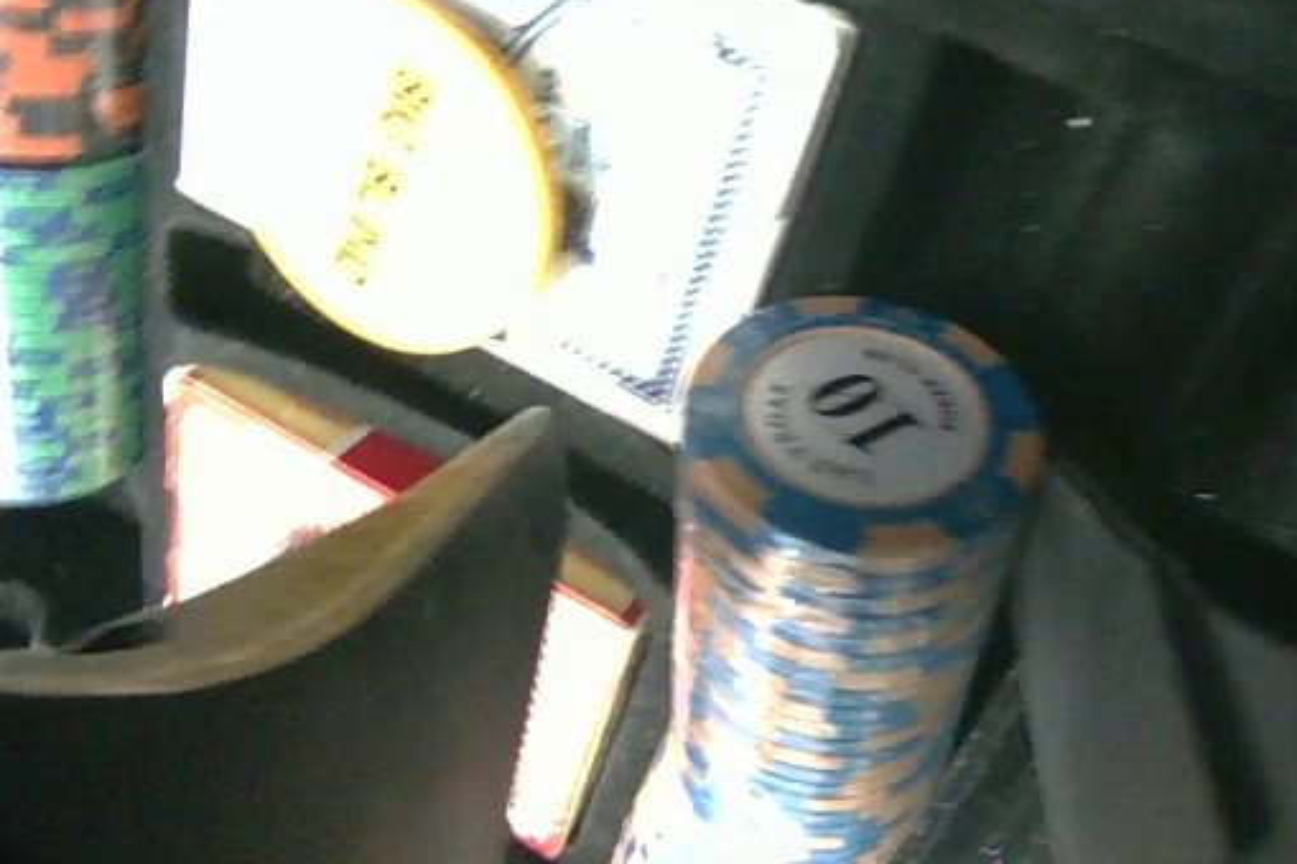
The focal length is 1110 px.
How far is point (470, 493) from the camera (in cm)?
10.9
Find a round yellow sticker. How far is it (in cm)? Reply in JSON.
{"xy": [408, 233], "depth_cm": 13.8}
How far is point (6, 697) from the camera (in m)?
0.044
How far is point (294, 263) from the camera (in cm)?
14.8
